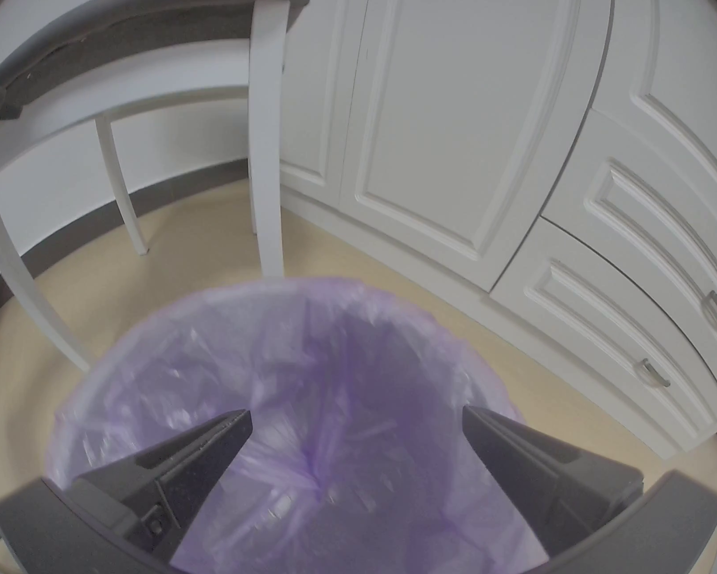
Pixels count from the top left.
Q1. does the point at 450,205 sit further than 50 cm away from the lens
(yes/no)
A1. no

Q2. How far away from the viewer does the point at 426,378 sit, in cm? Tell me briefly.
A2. Depth: 12.3 cm.

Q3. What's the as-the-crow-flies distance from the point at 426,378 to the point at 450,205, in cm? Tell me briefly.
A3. ~36.5 cm

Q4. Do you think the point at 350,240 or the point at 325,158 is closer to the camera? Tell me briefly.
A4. Closer: the point at 325,158

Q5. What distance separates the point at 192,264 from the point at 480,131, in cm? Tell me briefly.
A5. They're about 63.5 cm apart.

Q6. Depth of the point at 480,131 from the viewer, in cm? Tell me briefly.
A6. The depth is 29.9 cm.

